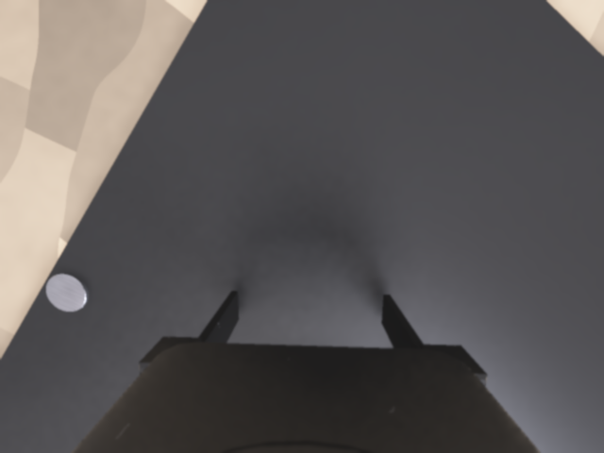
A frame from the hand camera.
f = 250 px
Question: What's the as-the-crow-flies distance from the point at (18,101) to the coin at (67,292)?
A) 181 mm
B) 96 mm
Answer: B)

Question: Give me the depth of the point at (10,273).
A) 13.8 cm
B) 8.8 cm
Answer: A)

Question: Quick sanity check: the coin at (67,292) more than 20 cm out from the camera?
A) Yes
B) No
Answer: B)

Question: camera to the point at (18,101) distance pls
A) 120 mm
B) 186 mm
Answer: A)

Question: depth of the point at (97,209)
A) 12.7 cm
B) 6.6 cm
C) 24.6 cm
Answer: A)

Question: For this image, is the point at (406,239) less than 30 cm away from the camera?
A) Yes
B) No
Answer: A)

